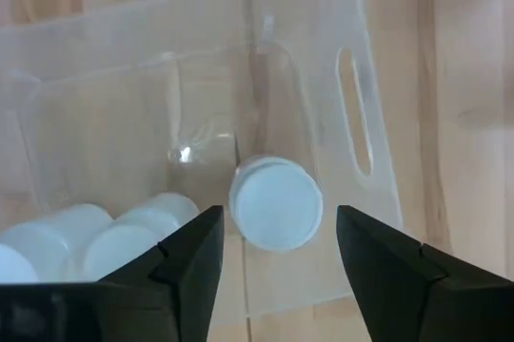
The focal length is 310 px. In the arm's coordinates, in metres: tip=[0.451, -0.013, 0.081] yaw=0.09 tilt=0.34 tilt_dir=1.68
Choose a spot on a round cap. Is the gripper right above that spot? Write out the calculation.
Round cap: at (275, 199)
Going straight down, the gripper lands at: (283, 216)
Error right in the picture ≈ -0.003 m
Error up in the picture ≈ 0.006 m
Picture right, in the arm's axes = (cos(yaw), sin(yaw)) = (cos(0.09), sin(0.09)) = (0.996, 0.090)
Picture up, in the arm's axes = (-sin(yaw), cos(yaw)) = (-0.090, 0.996)
Move = error right * picture right + error up * picture up = -0.003 * (0.996, 0.090) + 0.006 * (-0.090, 0.996) = (-0.004, 0.006) m
New position = tip + move = (0.451, -0.013) + (-0.004, 0.006) = (0.447, -0.007) m
Length of the move = sqrt((-0.004)^2 + 0.006^2) = 0.007 m
Lined up (within 0.02 m)? 0.007 < 0.02, so yes
